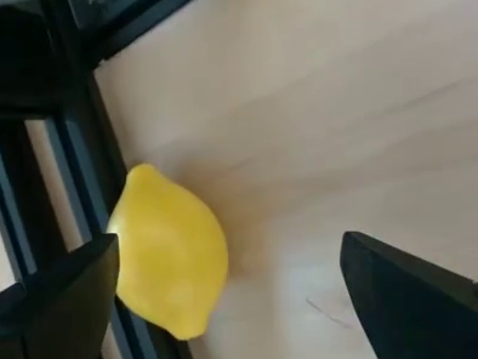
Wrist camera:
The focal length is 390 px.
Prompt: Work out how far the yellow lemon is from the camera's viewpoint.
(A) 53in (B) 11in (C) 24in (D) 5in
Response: (D) 5in

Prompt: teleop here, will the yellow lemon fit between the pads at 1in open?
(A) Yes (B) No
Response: (B) No

